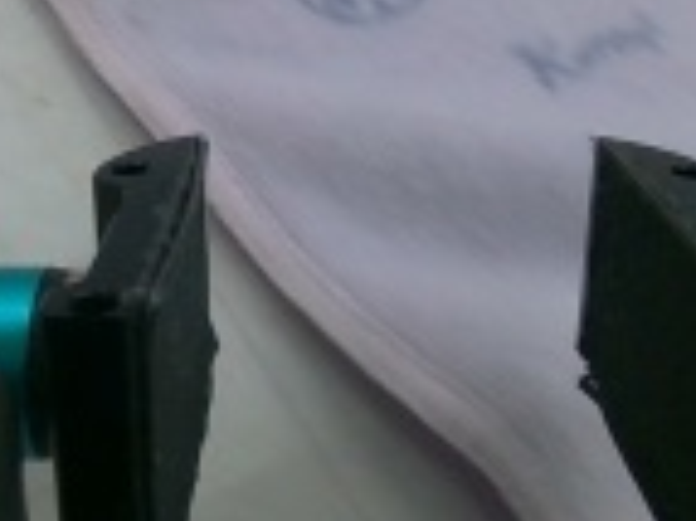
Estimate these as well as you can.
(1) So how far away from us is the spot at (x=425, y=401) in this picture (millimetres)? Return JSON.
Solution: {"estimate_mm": 118}
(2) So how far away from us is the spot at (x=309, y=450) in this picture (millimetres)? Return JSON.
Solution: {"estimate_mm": 122}
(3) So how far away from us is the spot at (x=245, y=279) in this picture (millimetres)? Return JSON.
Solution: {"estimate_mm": 117}
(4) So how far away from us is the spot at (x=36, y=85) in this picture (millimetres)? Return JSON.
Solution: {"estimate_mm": 139}
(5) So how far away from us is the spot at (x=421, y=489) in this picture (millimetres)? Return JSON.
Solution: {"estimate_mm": 123}
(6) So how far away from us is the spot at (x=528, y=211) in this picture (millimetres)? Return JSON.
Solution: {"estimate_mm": 128}
